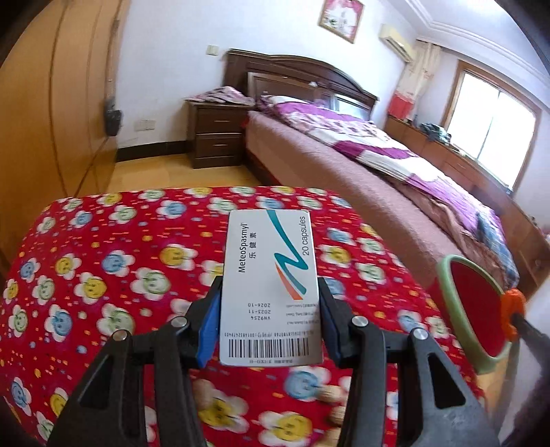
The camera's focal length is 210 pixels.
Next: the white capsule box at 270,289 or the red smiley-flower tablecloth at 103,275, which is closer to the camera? the white capsule box
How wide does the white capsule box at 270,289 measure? 4.8 centimeters
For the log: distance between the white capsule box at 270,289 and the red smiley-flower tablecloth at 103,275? 18.9 centimeters
